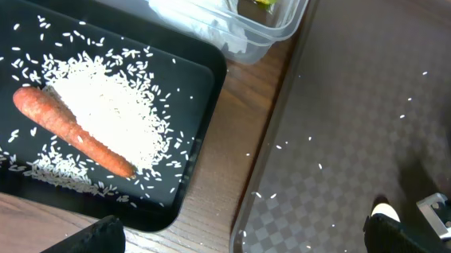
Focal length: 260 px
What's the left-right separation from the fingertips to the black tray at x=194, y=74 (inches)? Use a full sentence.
With respect to the gripper tips, the lateral displacement of the black tray at x=194, y=74 is 2.1 inches left.

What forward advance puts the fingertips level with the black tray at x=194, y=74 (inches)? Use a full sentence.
Ignoring sideways offset, the black tray at x=194, y=74 is ahead of the fingertips along the gripper's axis by 8.5 inches.

